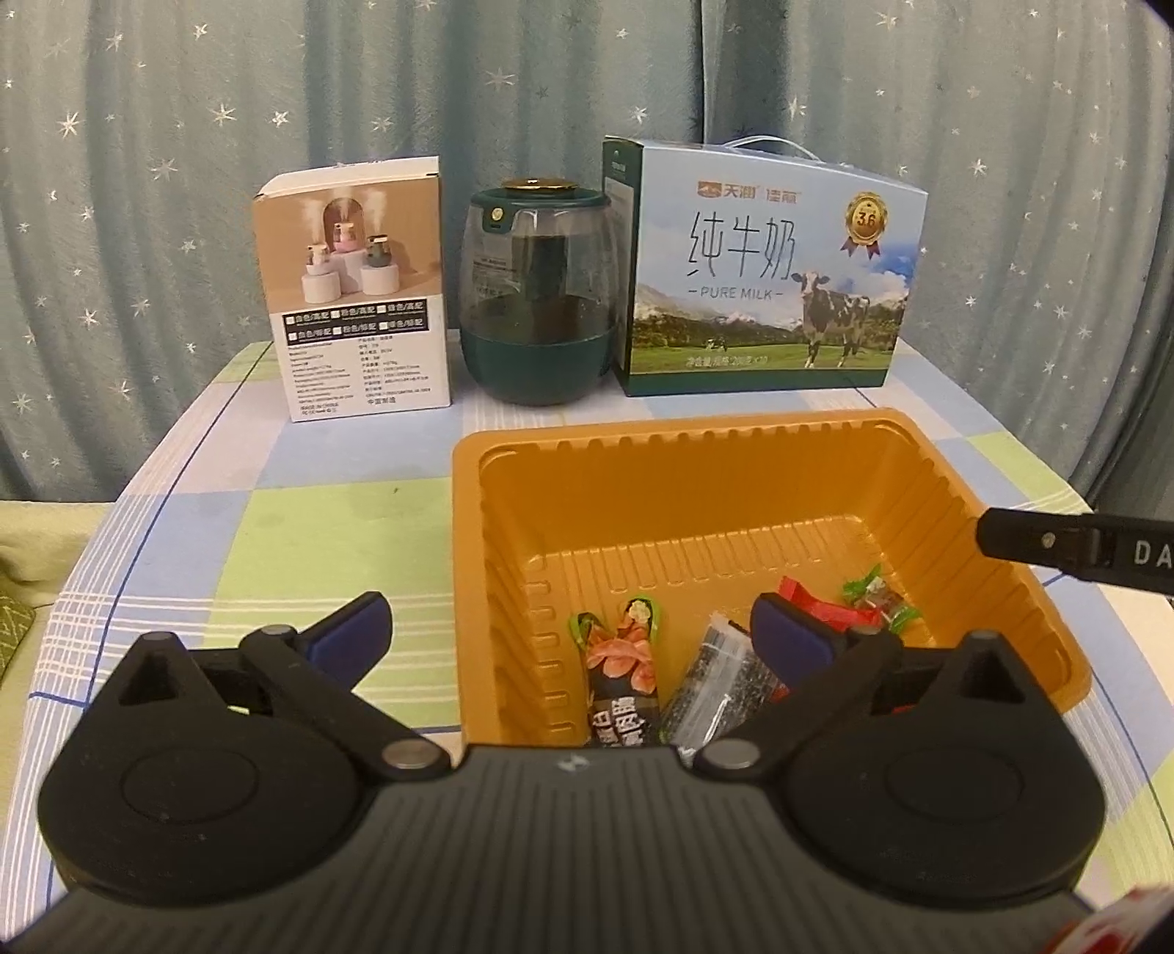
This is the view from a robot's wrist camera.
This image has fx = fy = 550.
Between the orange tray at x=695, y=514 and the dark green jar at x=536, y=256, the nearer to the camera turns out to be the orange tray.
